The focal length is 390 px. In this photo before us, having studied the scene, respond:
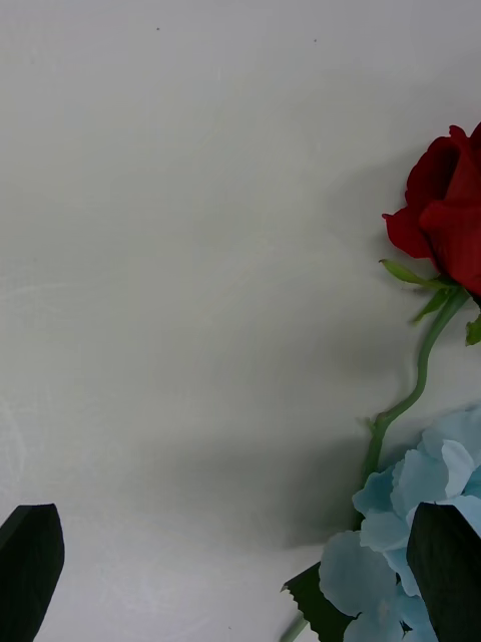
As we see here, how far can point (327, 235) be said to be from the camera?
0.580ft

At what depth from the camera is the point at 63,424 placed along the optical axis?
0.193 meters

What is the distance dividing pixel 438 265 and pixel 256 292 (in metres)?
0.076

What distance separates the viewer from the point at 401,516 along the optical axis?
0.590ft

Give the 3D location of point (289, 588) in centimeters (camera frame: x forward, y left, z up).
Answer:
(20.1, -2.6, -13.8)

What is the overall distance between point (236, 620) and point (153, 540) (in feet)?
0.268

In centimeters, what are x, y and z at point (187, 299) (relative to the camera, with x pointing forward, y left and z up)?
(18.0, 2.3, 1.0)

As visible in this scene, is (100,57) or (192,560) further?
(192,560)

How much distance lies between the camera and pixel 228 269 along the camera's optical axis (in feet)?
0.583

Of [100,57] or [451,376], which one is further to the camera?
[451,376]

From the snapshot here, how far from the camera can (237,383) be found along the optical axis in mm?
194

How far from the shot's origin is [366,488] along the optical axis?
0.207 metres

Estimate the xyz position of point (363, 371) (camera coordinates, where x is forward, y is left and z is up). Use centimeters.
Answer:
(19.8, -6.3, -2.5)

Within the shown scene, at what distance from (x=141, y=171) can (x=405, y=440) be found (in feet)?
0.620

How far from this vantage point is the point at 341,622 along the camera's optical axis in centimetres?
18.5

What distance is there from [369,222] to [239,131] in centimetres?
6.9

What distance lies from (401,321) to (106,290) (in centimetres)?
14.0

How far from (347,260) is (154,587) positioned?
21.4 cm

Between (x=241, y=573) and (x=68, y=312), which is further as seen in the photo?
(x=241, y=573)

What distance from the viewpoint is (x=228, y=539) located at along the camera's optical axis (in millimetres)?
222

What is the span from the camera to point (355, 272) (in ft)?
0.600
